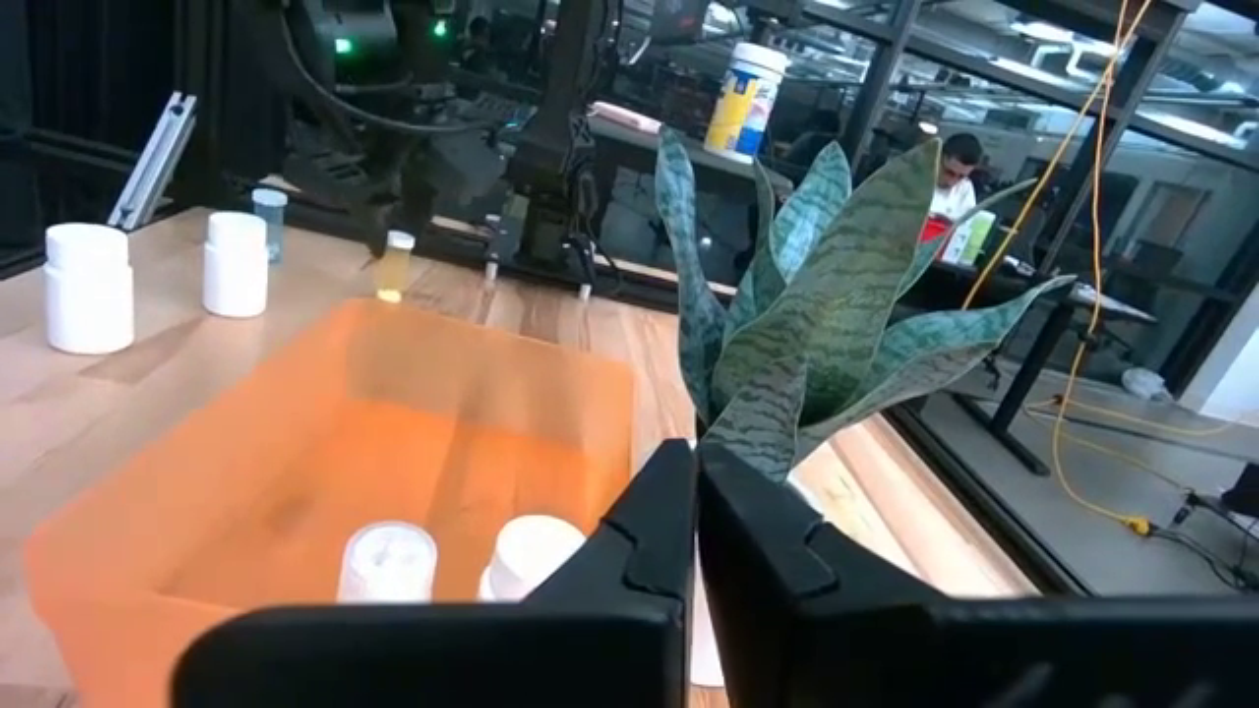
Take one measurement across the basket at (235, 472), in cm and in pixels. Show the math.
Real size: about 28.1 cm
Edge pixels: (61, 650), (581, 351)
Size in pixels = sqrt((581 - 61)^2 + (650 - 351)^2) = 600 px
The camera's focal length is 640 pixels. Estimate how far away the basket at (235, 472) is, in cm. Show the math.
Distance from the camera = focal length * real size / size in pixels = 640 * 28.1 / 600 = 30.0 cm
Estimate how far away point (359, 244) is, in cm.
68.5
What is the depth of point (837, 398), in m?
0.26
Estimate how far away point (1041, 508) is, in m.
2.27
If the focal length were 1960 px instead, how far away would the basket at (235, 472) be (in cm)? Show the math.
Distance from the camera = focal length * real size / size in pixels = 1960 * 28.1 / 600 = 91.8 cm
